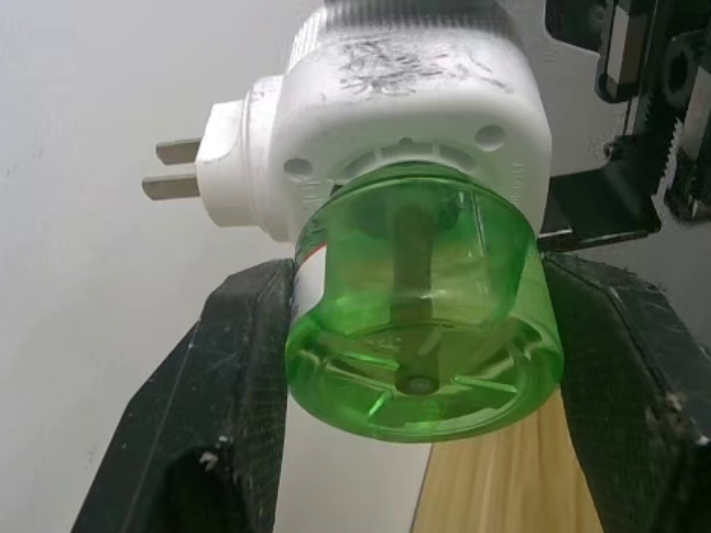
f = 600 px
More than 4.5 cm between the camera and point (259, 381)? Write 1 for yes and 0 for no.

1

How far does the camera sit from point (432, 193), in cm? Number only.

8.4

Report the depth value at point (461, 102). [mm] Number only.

88

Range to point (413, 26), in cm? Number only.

9.5

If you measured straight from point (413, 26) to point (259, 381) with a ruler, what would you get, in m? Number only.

0.061

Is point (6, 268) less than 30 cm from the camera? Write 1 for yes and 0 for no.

1

